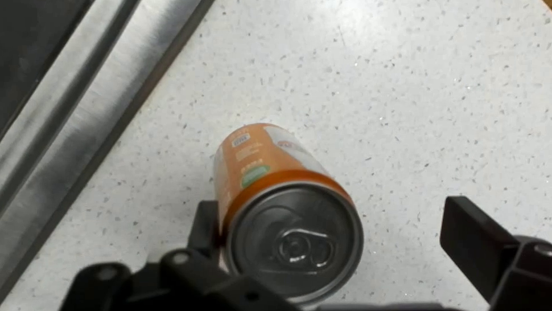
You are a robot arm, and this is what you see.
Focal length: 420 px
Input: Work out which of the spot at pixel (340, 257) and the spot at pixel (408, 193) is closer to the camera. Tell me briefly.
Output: The nearer one is the spot at pixel (340, 257).
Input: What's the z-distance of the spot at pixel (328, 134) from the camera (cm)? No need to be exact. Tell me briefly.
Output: About 28 cm from the camera.
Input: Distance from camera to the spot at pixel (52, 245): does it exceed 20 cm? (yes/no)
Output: Yes
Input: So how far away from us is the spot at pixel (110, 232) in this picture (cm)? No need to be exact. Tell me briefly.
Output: 27 cm.
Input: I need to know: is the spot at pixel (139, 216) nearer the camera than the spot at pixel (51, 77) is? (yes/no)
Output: No
